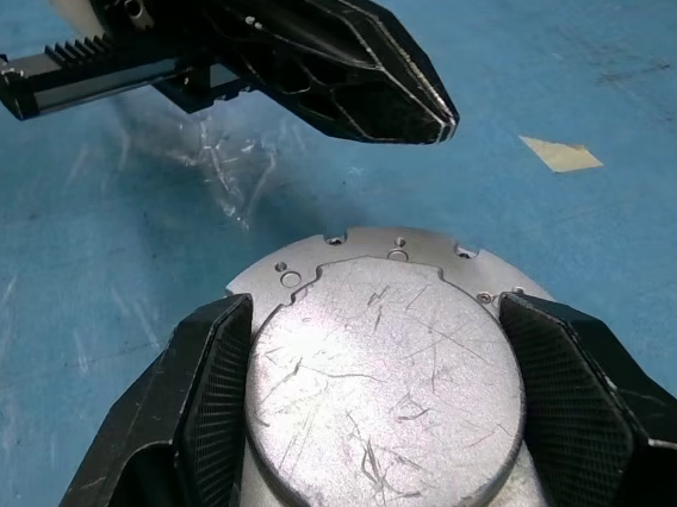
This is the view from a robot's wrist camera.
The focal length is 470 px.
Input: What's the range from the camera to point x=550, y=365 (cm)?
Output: 8.2 centimetres.
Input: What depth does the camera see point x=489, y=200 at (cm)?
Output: 19.5 centimetres.
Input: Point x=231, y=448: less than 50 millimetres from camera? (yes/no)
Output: No.
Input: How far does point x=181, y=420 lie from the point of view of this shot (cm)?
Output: 6.2 centimetres.
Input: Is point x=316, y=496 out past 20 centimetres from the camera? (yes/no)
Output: No.
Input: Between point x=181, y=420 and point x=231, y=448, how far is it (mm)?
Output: 22 millimetres.
